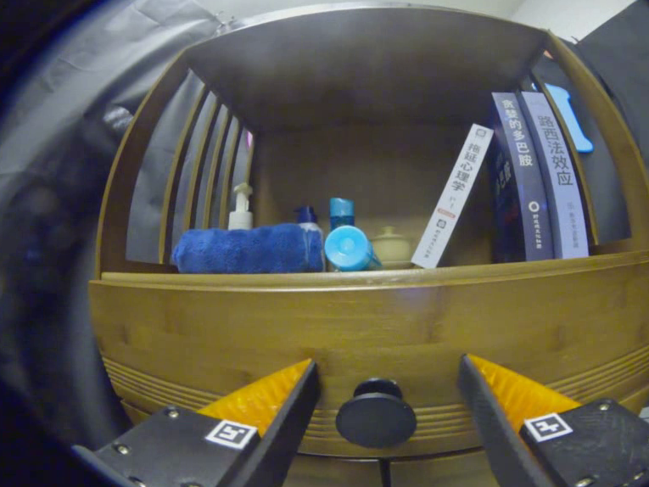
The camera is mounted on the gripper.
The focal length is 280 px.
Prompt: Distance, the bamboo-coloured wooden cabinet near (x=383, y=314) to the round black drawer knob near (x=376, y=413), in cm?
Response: Looks like 6.1 cm.

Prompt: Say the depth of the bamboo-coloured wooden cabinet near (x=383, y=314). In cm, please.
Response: Its depth is about 14.1 cm.

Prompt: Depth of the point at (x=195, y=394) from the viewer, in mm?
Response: Estimated at 159 mm.

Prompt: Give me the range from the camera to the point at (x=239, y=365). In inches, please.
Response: About 6.1 in.

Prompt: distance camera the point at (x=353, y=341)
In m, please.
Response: Estimated at 0.142 m.

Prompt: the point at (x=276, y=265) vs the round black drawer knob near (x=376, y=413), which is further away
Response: That would be the point at (x=276, y=265).

